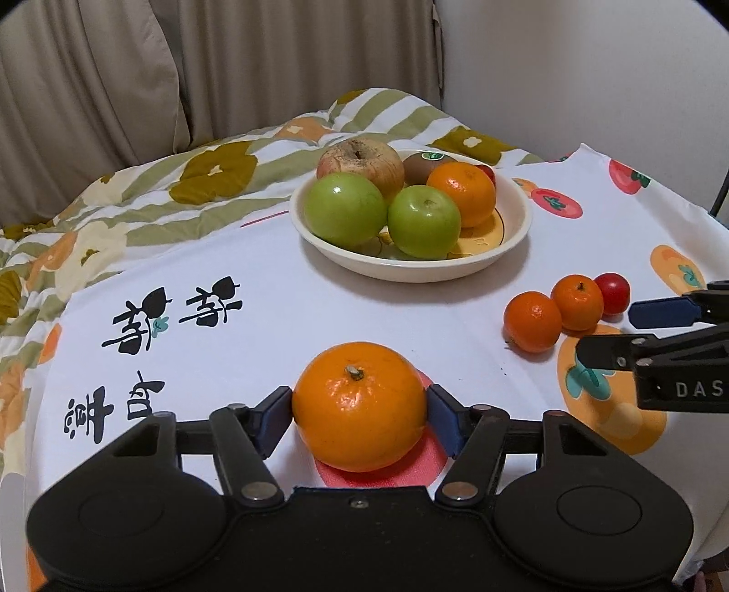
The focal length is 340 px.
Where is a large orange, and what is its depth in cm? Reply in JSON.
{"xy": [360, 410], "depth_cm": 12.2}
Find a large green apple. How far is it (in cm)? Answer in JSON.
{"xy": [345, 210], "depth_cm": 20.6}
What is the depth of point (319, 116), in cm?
106.3
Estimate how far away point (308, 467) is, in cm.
15.5
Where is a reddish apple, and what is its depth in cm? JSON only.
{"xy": [613, 286], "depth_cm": 18.6}
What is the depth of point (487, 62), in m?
0.878
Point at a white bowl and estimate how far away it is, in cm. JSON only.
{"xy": [512, 204], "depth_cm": 25.8}
